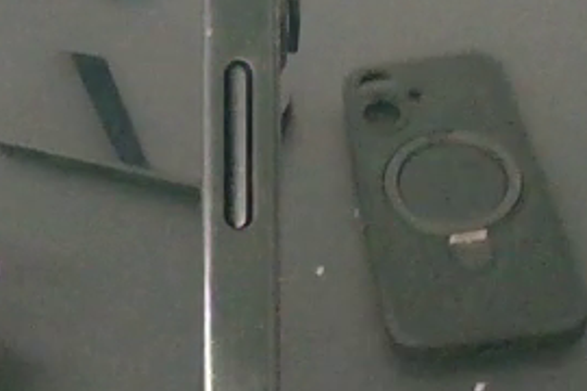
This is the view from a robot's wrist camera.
distance from camera to the phone near column 472, row 263? A rough figure will do.
I'd say 324 millimetres.

is the phone near column 472, row 263 thinner than 60 millimetres across
Return a boolean.
false

